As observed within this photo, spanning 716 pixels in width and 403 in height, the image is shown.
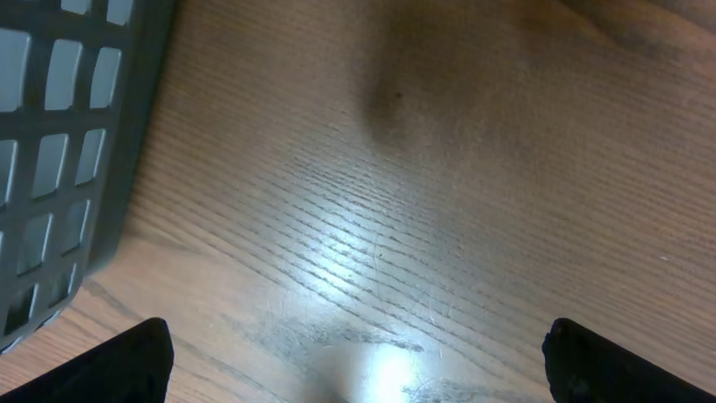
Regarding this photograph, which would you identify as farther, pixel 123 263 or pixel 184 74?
pixel 123 263

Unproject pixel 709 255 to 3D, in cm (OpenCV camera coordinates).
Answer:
(17.2, 2.6, 18.9)

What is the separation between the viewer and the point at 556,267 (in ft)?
0.665

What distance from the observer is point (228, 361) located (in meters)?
0.249

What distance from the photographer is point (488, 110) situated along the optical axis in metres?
0.192

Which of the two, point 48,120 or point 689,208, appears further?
point 689,208

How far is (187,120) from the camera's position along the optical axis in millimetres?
218

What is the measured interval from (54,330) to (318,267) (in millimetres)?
204

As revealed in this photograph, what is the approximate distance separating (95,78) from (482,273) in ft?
0.664

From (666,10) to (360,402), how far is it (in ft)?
0.846

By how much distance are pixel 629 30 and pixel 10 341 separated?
31.0 centimetres

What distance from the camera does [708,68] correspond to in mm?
174

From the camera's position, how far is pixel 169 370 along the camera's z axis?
0.324 ft

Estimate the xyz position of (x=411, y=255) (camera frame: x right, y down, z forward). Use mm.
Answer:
(29, 30, 214)

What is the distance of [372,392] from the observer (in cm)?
23.6

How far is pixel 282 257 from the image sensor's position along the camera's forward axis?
0.227 m

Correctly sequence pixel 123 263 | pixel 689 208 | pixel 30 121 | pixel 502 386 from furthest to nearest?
pixel 123 263 > pixel 502 386 > pixel 689 208 > pixel 30 121

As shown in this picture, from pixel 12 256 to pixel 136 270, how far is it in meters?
0.101

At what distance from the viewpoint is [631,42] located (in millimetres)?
176

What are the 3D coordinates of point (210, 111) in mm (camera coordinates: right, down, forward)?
(-82, -50, 215)

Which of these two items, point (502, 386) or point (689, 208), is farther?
point (502, 386)

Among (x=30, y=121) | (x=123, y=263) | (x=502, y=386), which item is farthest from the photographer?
(x=123, y=263)

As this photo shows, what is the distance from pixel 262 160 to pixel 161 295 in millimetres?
115
